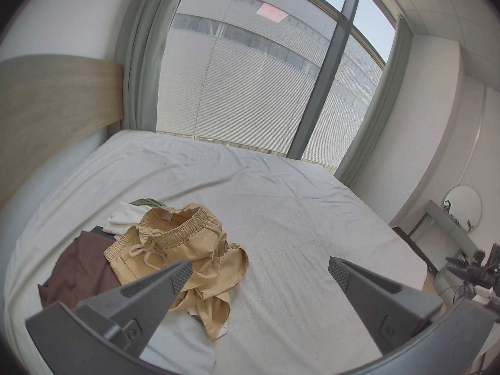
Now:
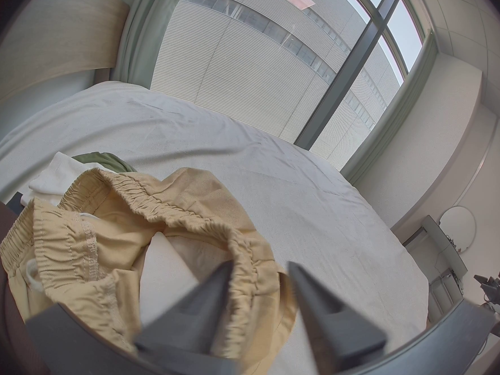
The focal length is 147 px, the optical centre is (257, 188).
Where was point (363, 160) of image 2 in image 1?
[356, 158]
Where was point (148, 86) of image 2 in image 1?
[154, 128]
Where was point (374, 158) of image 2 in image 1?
[367, 154]
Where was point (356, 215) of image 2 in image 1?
[337, 213]
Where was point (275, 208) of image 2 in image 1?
[254, 217]
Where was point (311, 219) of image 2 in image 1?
[283, 221]
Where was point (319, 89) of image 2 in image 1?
[300, 103]
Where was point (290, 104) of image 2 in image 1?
[276, 122]
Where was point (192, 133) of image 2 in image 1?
[195, 171]
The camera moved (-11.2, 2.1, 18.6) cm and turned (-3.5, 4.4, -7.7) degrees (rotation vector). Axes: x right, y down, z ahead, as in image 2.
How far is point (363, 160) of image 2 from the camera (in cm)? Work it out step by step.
Same point in image 1: (356, 158)
Lens distortion: too large to triangulate
Depth ≈ 153.7 cm
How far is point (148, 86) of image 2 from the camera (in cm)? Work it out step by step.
Same point in image 1: (154, 128)
Lens distortion: too large to triangulate
Depth ≈ 64.9 cm
